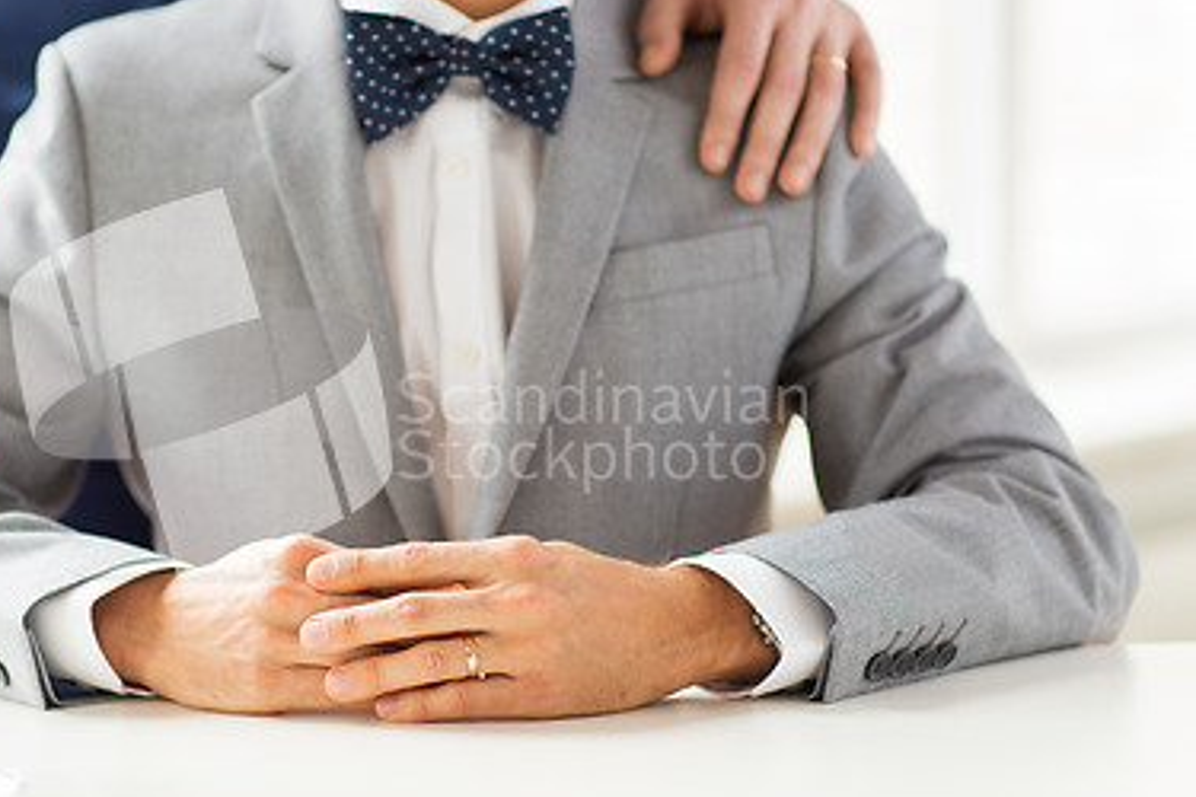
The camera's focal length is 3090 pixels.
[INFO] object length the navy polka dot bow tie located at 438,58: 12 cm
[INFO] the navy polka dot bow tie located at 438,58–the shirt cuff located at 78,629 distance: 40 cm
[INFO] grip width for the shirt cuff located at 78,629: 6 cm
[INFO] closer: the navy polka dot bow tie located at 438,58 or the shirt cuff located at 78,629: the shirt cuff
